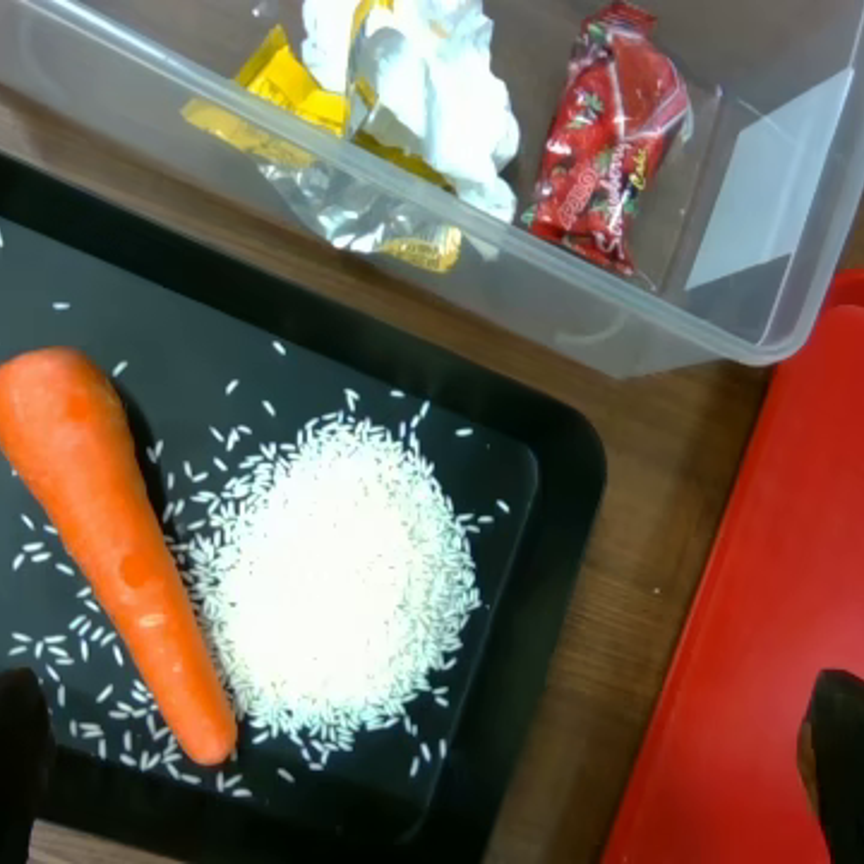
<question>After a horizontal flip of this frame, like a selfie preview, where would the red wrapper near [620, 111] appear: left or right?</question>
<answer>left</answer>
<question>Swiping the red wrapper near [620, 111] toward the gripper: left or right, from the camera's view?</question>
<answer>left</answer>
<question>Taking image rows numbered from the bottom, is the row of the carrot near [56, 416] minus the row of the red wrapper near [620, 111] negative or positive?</question>
<answer>negative</answer>
<question>To find the carrot near [56, 416] in a copy of this photo flipped top-to-bottom, should you look on the right or left?</question>
<answer>left</answer>
